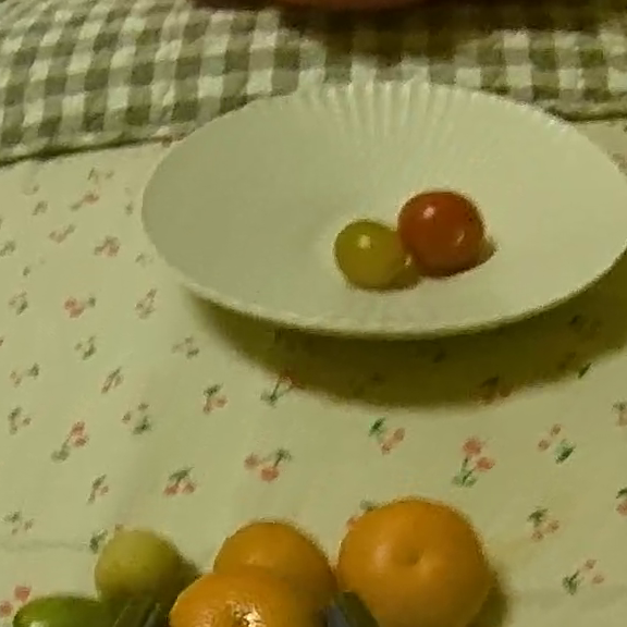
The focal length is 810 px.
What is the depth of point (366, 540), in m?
0.215
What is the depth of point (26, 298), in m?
0.390
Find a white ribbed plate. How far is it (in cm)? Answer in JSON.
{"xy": [248, 191], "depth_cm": 37.1}
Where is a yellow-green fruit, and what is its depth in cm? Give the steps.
Location: (370, 253)
Opposite edges: (353, 220), (385, 289)
Apparent size = √((385 - 353)² + (289 - 220)²) = 76 px
Physical size ≈ 3.2 cm
Depth = focal length · physical size / apparent size = 810 · 3.2 / 76 = 34.1 cm
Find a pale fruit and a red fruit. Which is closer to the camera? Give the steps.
Pale fruit: pixel (139, 566), depth ≈ 23.4 cm
Red fruit: pixel (444, 231), depth ≈ 31.9 cm
Compare the depths: 23.4 < 31.9
Answer: pale fruit
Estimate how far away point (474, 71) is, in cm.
42.7
